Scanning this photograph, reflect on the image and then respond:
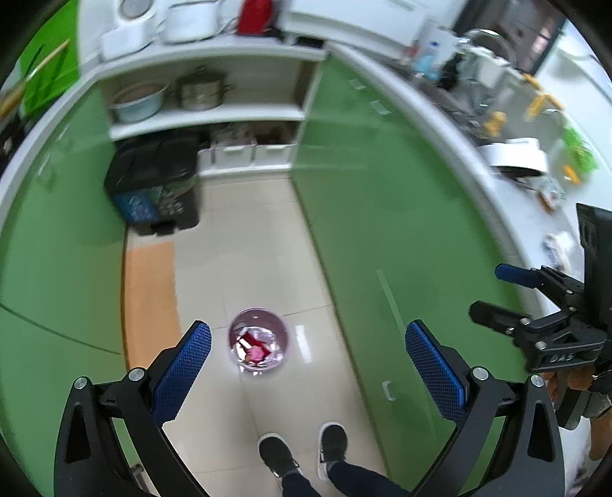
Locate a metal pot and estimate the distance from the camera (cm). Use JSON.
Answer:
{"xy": [201, 92], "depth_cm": 76.1}

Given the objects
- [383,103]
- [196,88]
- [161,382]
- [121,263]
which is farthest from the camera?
[121,263]

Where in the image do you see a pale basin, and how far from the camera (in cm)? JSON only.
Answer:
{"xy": [138, 101], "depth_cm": 62.8}

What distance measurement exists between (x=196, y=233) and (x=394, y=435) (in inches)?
48.39

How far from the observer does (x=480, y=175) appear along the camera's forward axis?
315 millimetres

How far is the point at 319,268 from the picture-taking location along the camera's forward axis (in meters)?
1.117

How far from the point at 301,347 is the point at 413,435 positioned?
568 mm

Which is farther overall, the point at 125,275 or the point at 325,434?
the point at 125,275

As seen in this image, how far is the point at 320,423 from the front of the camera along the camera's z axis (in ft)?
2.576

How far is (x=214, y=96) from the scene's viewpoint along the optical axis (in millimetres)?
823

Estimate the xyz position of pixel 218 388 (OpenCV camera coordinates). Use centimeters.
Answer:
(-35.1, 50.4, 76.5)

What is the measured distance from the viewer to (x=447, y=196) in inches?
15.49

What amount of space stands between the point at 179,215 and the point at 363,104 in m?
0.859

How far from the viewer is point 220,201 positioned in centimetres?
115.6

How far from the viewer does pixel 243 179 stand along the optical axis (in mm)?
1249

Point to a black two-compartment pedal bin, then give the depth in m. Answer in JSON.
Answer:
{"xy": [157, 184], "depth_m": 0.707}

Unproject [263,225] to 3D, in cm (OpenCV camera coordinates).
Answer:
(-22.7, -16.5, 115.1)

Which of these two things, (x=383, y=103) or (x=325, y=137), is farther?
(x=325, y=137)

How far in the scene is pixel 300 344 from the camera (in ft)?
3.054

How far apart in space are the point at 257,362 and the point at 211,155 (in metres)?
0.987
